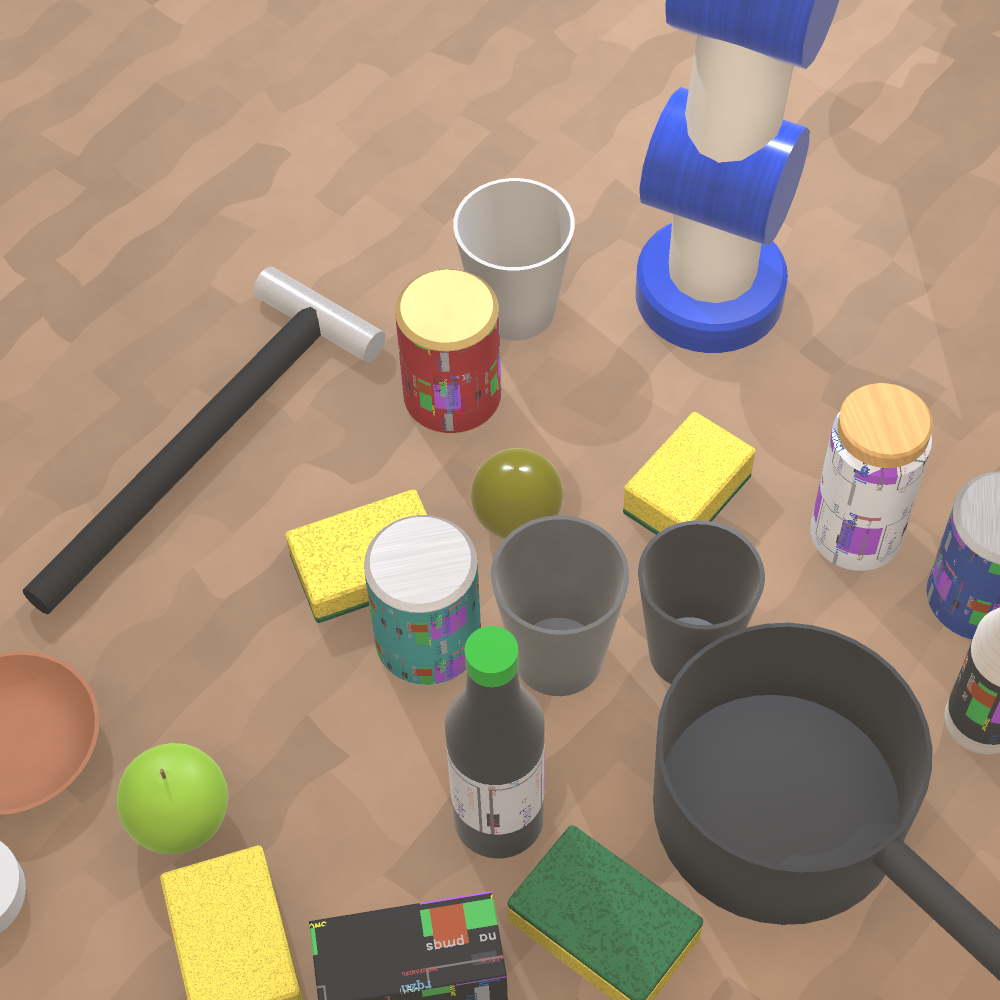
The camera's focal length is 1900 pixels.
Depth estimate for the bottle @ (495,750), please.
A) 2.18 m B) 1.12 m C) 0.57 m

B)

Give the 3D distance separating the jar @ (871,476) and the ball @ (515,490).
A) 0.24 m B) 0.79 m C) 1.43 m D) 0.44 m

A)

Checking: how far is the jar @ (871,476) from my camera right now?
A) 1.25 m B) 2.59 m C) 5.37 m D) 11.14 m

A)

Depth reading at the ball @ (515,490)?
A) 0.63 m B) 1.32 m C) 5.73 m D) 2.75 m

B)

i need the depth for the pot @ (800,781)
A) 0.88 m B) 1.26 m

B)

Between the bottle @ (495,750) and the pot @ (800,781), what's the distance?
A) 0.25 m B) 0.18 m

A)

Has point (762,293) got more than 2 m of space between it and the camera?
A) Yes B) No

B)

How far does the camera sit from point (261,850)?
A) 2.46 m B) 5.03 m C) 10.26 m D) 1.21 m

D)

